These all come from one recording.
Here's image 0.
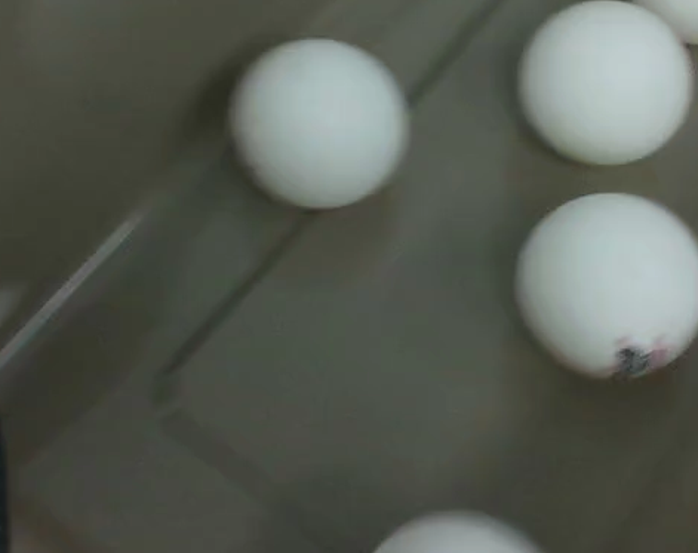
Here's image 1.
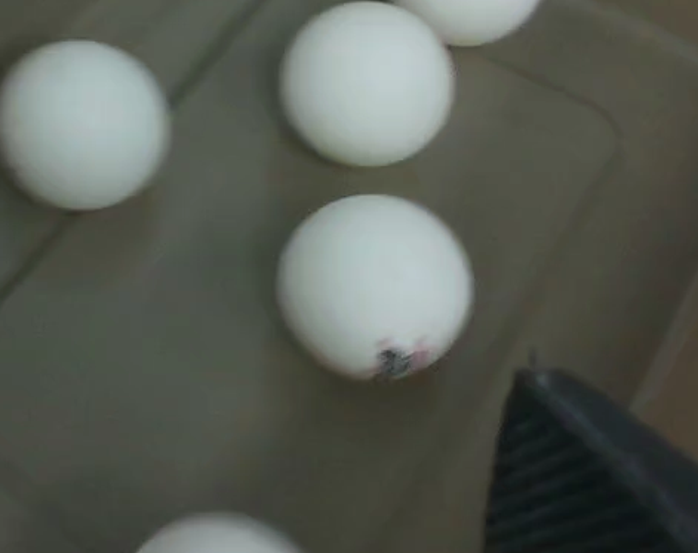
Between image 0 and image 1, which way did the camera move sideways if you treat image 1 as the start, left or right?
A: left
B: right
A
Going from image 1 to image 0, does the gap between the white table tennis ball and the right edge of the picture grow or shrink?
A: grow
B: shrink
B
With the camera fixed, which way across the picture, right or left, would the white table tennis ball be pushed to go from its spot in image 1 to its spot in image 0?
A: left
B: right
B
